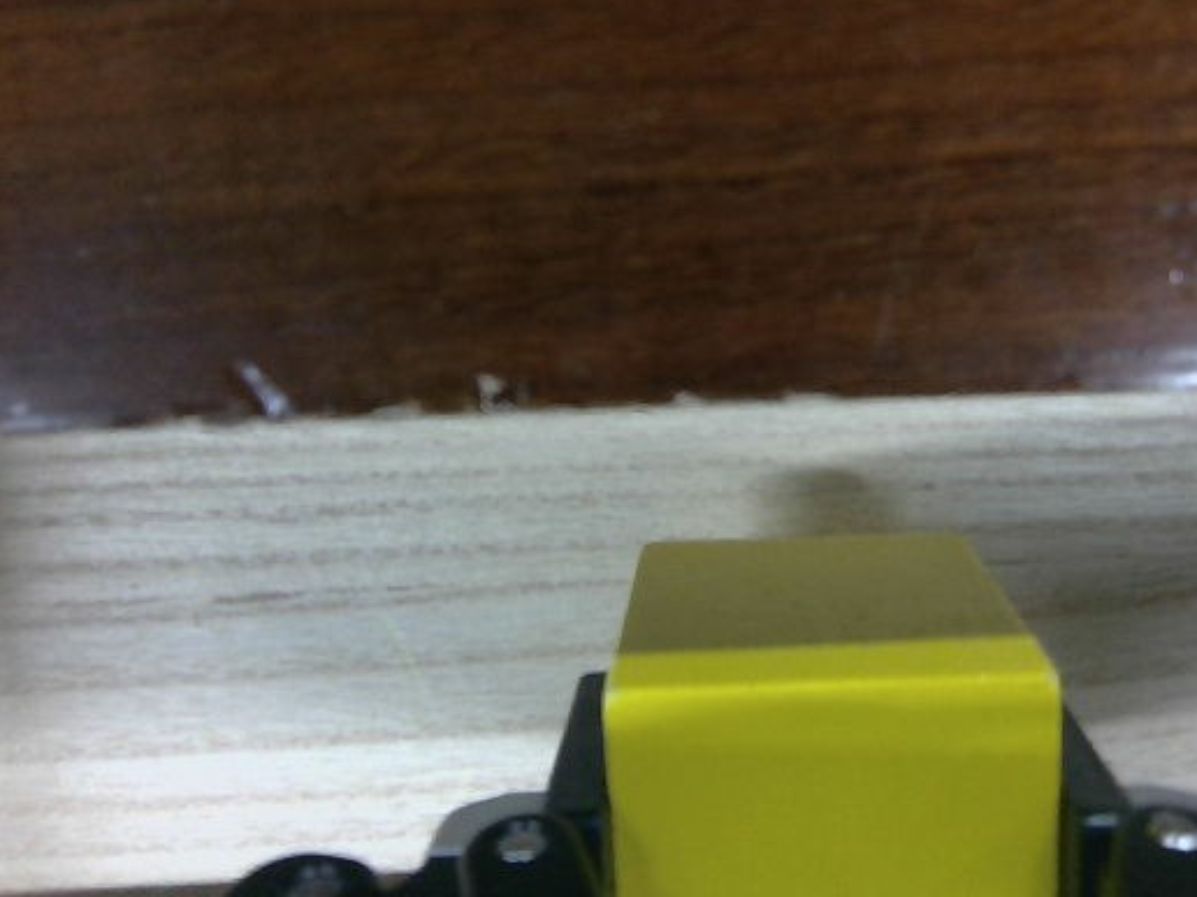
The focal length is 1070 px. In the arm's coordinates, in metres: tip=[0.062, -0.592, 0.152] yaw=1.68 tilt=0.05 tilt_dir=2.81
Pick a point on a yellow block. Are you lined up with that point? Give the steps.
Yellow block: at (831, 710)
Spot straight below the gripper: (810, 729)
Offset right in the picture ≈ -0.001 m
Offset up in the picture ≈ 0.018 m
Picture right, in the arm's axes = (cos(yaw), sin(yaw)) = (cos(1.68), sin(1.68)) = (-0.109, 0.994)
Picture up, in the arm's axes = (-sin(yaw), cos(yaw)) = (-0.994, -0.109)
Move = offset right × picture right + offset up × picture up = -0.001 × (-0.109, 0.994) + 0.018 × (-0.994, -0.109) = (-0.018, -0.003) m
New position = tip + move = (0.062, -0.592) + (-0.018, -0.003) = (0.044, -0.595) m
Length of the move = √((-0.018)² + (-0.003)²) = 0.018 m
Lined up (within 0.02 m)? 0.018 < 0.02, so yes
